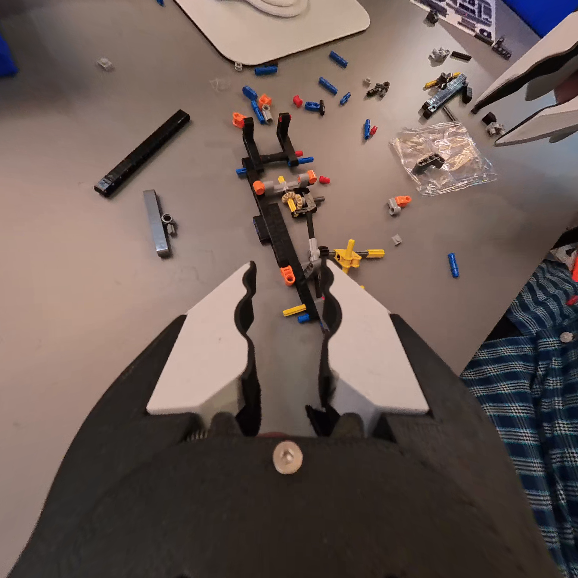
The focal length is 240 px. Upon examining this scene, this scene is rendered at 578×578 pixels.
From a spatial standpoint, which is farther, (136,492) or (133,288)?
(133,288)

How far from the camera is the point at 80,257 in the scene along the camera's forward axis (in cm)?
16.8

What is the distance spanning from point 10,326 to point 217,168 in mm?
179

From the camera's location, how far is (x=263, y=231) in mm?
197

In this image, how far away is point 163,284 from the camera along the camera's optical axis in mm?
175

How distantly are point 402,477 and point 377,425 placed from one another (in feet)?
0.055

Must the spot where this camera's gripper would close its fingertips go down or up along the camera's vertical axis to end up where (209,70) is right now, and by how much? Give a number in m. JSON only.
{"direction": "up", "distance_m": 0.199}

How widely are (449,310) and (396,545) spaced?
0.749ft

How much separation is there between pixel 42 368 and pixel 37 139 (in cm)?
17.0

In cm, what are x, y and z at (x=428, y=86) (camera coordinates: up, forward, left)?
(25.9, 31.1, -17.9)

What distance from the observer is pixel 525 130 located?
0.572ft

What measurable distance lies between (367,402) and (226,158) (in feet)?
0.737

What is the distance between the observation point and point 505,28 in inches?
15.78

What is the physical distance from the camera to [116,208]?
183 millimetres

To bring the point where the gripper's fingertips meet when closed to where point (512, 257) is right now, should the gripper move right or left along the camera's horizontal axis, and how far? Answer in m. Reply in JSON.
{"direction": "right", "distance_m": 0.240}

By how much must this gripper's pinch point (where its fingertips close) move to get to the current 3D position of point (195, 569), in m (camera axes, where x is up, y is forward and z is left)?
(-0.058, -0.115, 0.014)

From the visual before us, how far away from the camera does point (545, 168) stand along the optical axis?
31.8 centimetres

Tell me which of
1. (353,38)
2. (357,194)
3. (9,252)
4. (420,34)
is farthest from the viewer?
(420,34)

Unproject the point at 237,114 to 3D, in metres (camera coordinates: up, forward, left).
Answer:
(0.160, 0.222, 0.047)

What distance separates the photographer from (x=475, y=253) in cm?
25.1

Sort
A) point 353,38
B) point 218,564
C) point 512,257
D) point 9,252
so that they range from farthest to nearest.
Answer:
1. point 353,38
2. point 512,257
3. point 9,252
4. point 218,564

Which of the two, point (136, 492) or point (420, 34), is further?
point (420, 34)

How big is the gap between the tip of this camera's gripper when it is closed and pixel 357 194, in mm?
134

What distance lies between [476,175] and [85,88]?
1.295 ft

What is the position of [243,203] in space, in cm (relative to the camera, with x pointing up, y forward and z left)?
(7.3, 20.8, 3.9)

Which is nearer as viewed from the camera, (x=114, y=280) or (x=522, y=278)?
(x=114, y=280)

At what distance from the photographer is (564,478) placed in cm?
17.2
